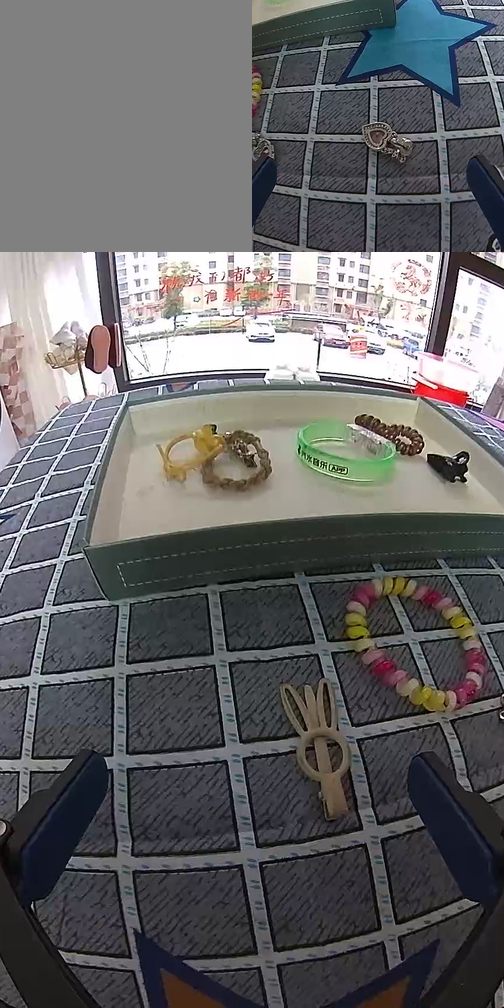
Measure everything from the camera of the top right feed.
Next: overall length of the heart-shaped silver charm @ x=385, y=140. Answer in centimetres. Leave out the unit.
=> 3.5
From the camera, how far is the heart-shaped silver charm @ x=385, y=140 in centimetres? Leave out the unit.
=> 13.7
Determine the physical width of the heart-shaped silver charm @ x=385, y=140. Answer in centimetres. Leave out the unit.
=> 1.6
